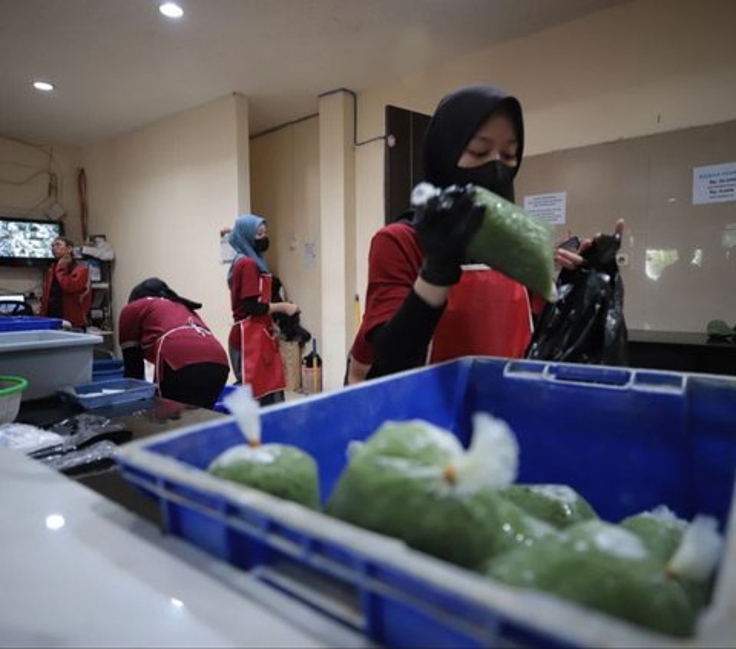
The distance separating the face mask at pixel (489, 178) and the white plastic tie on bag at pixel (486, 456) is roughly 94.7 cm.
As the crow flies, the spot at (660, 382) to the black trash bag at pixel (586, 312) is 41.7 cm.
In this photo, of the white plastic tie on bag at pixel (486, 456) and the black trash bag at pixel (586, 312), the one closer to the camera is the white plastic tie on bag.
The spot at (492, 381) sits 127.6 cm from the camera.
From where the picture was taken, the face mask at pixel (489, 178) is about 150.6 cm away.
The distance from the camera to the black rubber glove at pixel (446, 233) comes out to 116.3 cm.
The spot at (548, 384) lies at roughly 120.4 cm from the camera.
